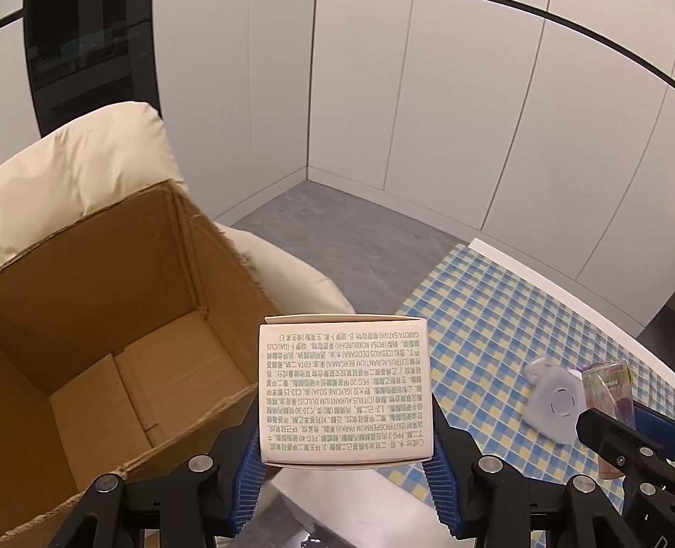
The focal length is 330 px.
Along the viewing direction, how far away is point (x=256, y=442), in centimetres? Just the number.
8.2
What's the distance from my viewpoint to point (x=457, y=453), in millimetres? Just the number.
75
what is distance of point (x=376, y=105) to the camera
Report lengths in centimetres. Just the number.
122.4
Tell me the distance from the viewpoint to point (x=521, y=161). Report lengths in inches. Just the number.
40.2
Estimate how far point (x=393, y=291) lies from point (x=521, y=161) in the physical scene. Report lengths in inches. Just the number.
26.8
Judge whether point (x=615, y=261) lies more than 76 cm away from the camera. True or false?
True.
